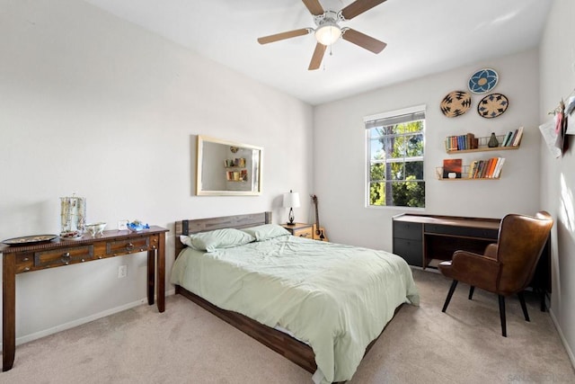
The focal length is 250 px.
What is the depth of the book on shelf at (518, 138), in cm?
294.5
